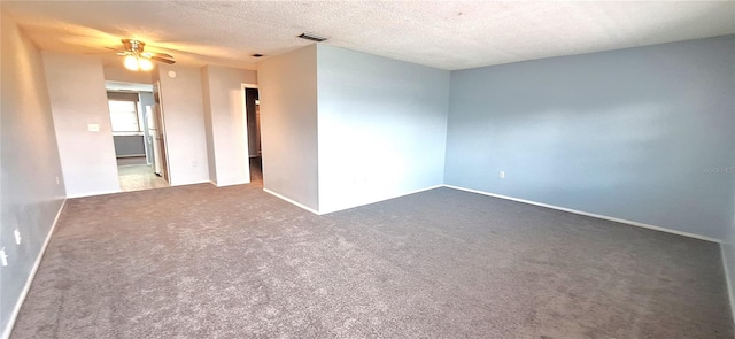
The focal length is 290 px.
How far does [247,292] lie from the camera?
2.18 meters

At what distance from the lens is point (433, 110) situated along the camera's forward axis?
5.36m

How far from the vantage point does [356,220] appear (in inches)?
149

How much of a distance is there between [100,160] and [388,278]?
17.3ft

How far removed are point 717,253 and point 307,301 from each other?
408cm

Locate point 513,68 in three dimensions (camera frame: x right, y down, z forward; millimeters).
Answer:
(2340, -1615, 4652)

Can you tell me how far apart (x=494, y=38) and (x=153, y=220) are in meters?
4.62

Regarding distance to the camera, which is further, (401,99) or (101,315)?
(401,99)

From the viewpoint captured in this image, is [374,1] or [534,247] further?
[534,247]

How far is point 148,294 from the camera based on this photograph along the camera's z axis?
2131 millimetres

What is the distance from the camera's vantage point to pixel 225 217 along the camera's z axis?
12.5 feet

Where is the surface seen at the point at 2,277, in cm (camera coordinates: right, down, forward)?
(-222, 66, 177)

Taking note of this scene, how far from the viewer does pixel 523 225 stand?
12.1 ft

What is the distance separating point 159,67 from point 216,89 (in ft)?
3.13

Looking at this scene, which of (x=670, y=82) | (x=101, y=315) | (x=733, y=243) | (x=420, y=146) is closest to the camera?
(x=101, y=315)

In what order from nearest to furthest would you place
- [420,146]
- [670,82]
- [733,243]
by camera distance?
[733,243], [670,82], [420,146]

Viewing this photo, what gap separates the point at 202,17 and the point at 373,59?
7.27 feet

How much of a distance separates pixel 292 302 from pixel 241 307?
34 cm

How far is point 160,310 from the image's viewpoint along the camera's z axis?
1.95 m

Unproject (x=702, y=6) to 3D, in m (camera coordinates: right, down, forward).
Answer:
(2.63, -1.28, 2.29)

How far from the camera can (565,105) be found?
13.7ft

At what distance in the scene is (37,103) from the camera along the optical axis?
3.46m

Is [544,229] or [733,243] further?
[544,229]
